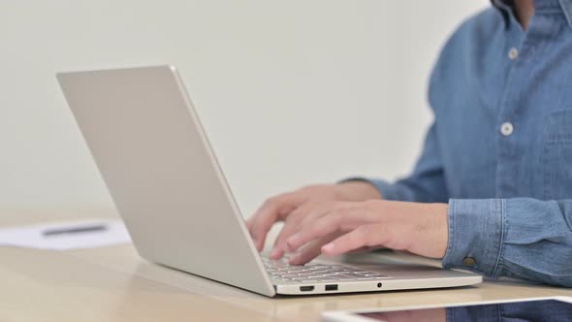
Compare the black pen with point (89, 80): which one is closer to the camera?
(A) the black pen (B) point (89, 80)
B
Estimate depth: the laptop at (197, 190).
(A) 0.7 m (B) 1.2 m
B
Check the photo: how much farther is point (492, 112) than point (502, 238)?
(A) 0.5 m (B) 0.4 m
B
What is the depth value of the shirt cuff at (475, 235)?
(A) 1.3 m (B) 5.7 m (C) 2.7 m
A
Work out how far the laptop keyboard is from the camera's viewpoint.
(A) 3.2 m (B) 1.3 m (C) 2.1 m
B
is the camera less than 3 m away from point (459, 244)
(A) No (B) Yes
B
